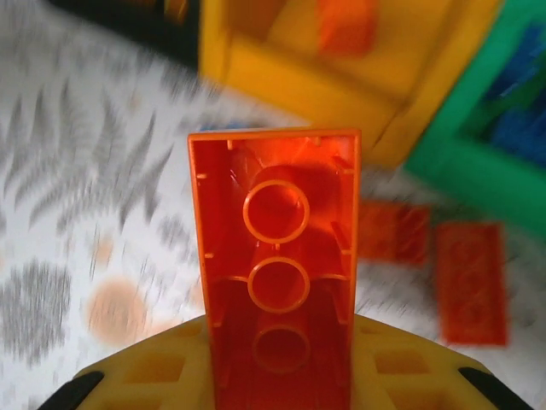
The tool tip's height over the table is 4 in.
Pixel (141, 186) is 0 in above the table.
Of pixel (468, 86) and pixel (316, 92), pixel (468, 86) is higher.
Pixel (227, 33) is 2 in above the table.
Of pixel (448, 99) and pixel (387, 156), pixel (448, 99) is higher.
